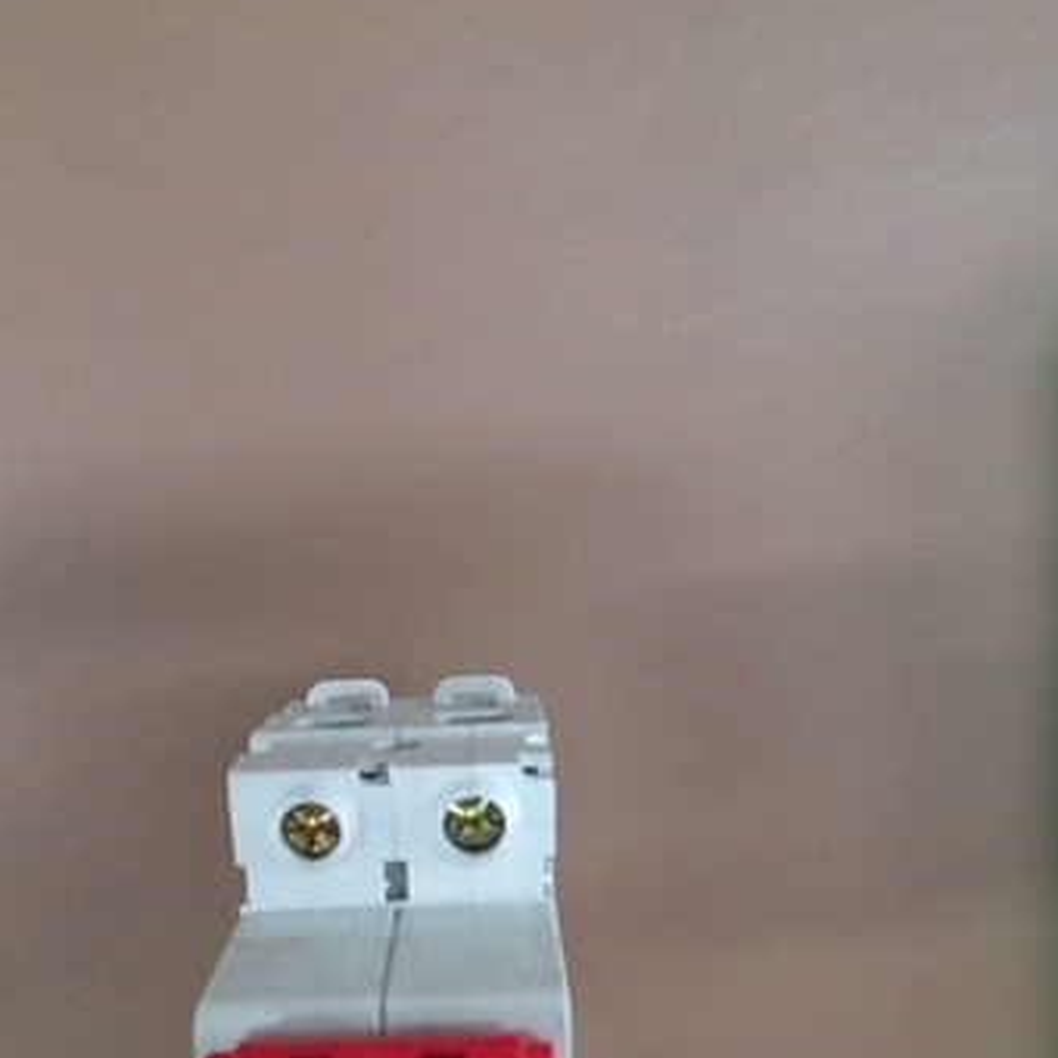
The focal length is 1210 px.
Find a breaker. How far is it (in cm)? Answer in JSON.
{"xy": [381, 1037], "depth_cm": 11.3}
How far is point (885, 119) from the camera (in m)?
0.219
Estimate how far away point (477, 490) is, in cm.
23.7
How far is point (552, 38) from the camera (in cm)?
21.7
